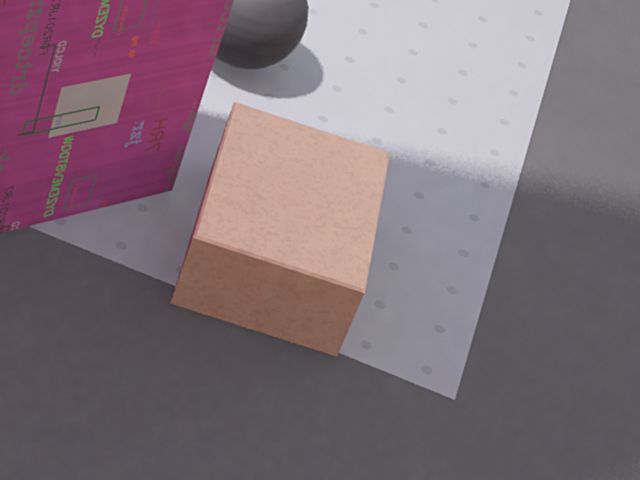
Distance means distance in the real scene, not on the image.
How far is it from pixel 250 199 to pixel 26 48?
8.7 centimetres

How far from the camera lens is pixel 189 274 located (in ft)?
1.82

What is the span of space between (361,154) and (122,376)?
0.368 feet

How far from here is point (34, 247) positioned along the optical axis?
564mm

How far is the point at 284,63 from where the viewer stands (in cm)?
67.0

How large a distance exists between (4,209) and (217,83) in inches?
4.67

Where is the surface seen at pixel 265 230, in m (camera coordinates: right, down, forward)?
(-0.016, -0.003, 0.556)

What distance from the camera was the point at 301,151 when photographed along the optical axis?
588 millimetres

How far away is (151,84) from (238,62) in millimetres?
92

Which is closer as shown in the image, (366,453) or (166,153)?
(366,453)

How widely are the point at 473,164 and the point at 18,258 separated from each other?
17.7cm

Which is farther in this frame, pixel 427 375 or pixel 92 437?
pixel 427 375

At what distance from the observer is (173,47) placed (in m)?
0.55

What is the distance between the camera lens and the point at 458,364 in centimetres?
58.1

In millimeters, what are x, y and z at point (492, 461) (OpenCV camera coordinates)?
(50, 65, 555)

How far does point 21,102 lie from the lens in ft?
1.73

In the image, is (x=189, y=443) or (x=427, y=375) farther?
(x=427, y=375)

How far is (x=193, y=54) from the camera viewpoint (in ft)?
1.83

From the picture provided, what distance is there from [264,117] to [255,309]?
2.72 inches

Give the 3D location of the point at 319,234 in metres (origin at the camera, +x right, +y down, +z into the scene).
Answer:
(0.000, -0.002, 0.561)

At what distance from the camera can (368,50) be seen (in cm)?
69.2
